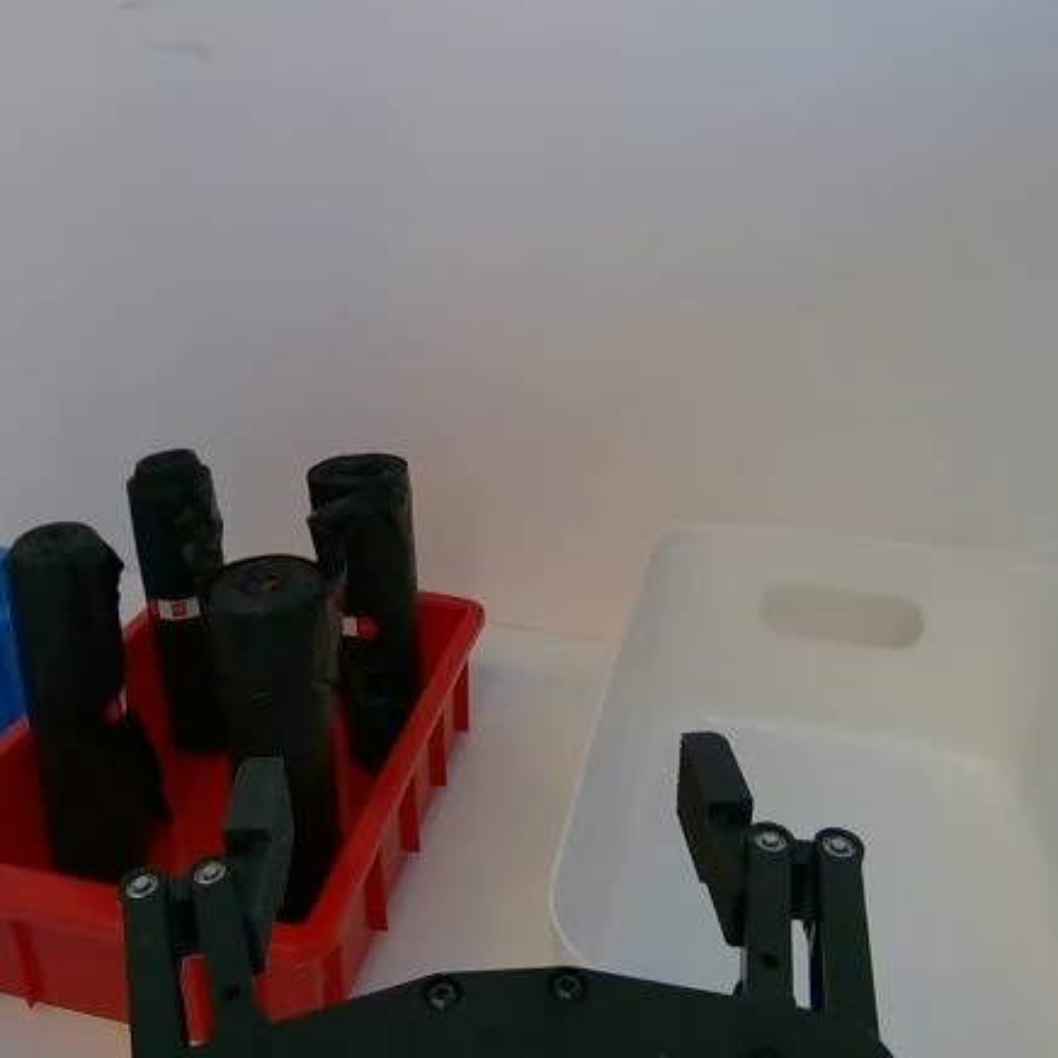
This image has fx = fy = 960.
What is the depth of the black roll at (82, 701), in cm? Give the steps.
Real size ≈ 3.7 cm
Edge pixels: (28, 711), (123, 694)
Apparent size = sqrt((123 - 28)^2 + (711 - 694)^2) = 97 px
Distance = focal length * real size / apparent size = 960 * 3.7 / 97 = 36.6 cm
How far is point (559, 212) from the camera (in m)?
0.52
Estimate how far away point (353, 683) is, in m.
0.46
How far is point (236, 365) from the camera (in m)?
0.61
